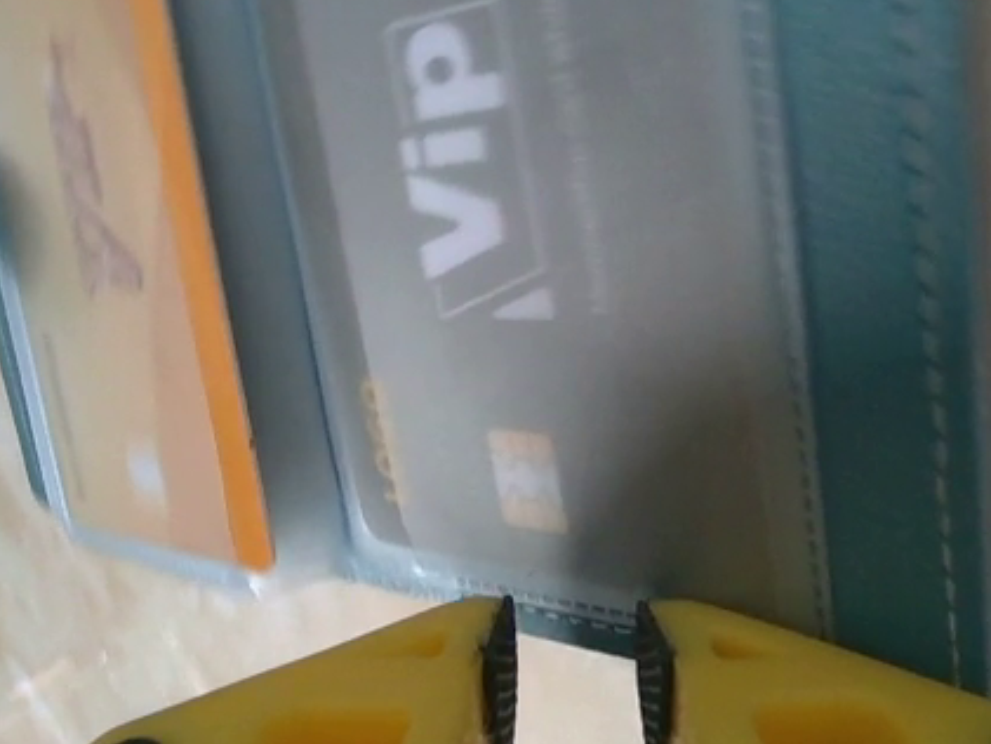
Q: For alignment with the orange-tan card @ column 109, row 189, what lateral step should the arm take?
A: Left by 5.8 cm
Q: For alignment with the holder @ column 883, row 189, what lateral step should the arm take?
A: Right by 2.3 cm
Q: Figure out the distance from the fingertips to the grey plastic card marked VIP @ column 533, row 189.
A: Roughly 4.6 cm
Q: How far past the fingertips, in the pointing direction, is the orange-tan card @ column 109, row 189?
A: Roughly 4.0 cm
